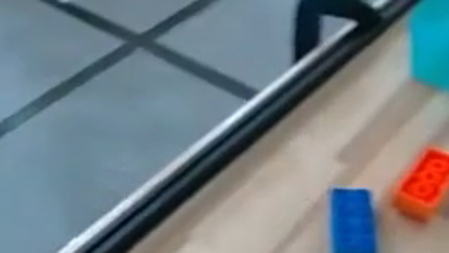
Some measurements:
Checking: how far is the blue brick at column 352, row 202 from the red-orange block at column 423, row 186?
around 5.9cm
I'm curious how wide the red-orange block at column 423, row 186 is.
around 3.4cm
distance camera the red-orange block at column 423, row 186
around 45.0cm
